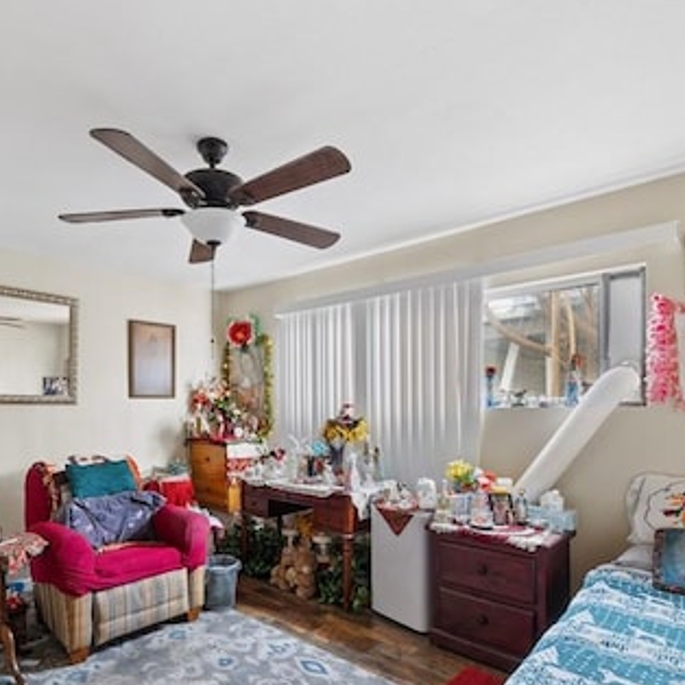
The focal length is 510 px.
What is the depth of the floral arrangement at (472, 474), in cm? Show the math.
Opposite edges: (444, 476), (496, 476)
True size ~ 30.3 cm
Apparent size = 496 - 444 = 52 px
Depth = focal length * true size / apparent size = 510 * 30.3 / 52 = 297.2 cm
